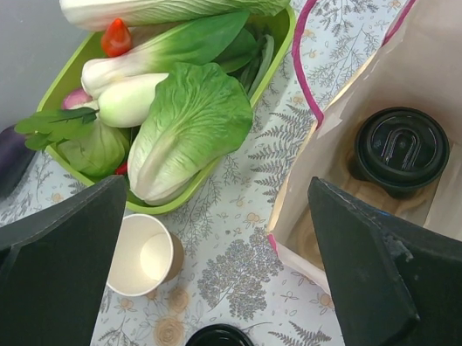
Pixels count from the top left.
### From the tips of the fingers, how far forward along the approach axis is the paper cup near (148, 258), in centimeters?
9.5

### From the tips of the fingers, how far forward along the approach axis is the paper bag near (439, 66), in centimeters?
16.0

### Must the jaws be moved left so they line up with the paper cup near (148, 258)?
Yes

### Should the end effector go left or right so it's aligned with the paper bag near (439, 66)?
right

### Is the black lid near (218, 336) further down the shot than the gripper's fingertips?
Yes

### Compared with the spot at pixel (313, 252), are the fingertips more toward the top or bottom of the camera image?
Top

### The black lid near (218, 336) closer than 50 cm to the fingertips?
Yes

